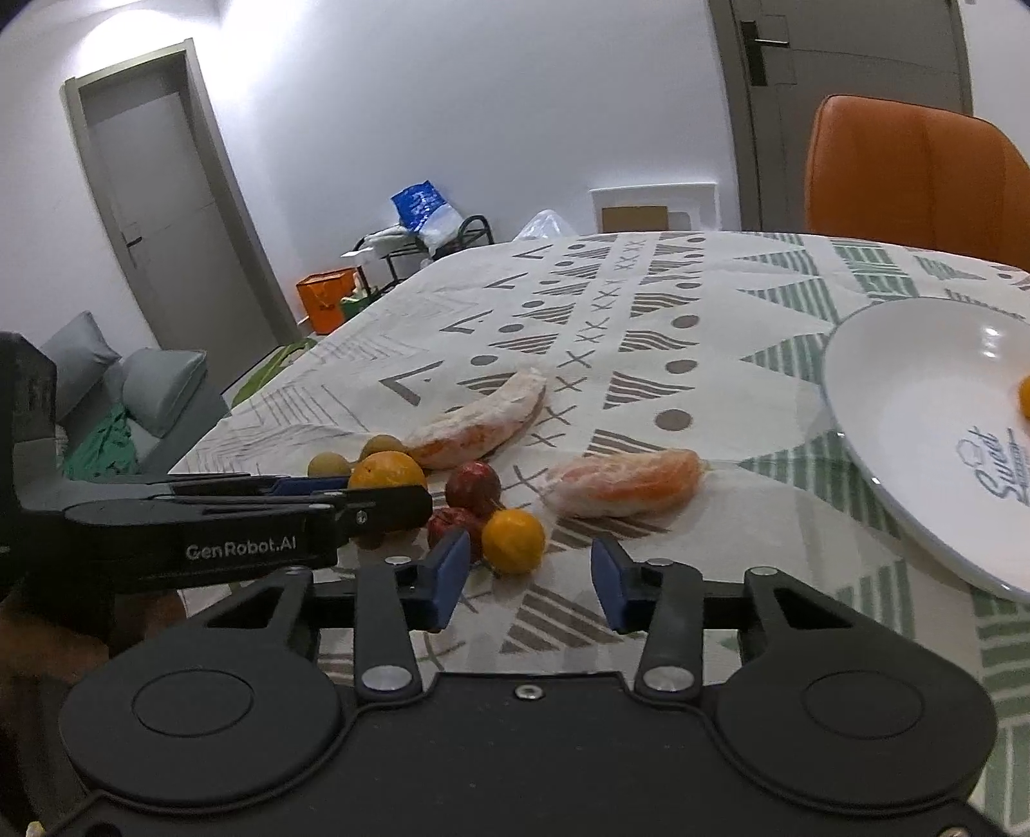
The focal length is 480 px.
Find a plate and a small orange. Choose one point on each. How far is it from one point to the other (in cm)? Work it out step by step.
Plate: at (920, 379), depth ≈ 19.3 cm
Small orange: at (513, 536), depth ≈ 17.7 cm
Difference in the image plane ≈ 22.4 cm
Depth difference = 19.3 - 17.7 = 1.6 cm
Distance = √(difference in the image plane² + depth difference²) = √(22.4² + 1.6²) = 22.5 cm
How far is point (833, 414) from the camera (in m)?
0.15
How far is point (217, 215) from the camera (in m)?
2.03
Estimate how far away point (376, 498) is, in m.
0.18
